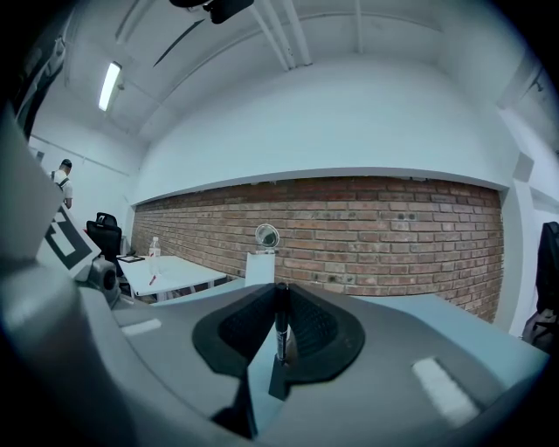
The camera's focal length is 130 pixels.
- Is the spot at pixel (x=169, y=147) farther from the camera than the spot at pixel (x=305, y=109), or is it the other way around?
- The spot at pixel (x=169, y=147)
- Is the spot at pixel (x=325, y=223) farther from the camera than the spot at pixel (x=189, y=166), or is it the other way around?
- The spot at pixel (x=189, y=166)
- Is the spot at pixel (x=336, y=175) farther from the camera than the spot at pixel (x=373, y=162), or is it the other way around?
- The spot at pixel (x=336, y=175)
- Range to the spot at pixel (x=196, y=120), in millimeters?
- 1258 mm
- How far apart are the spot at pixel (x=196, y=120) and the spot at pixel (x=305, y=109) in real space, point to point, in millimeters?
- 1456 mm
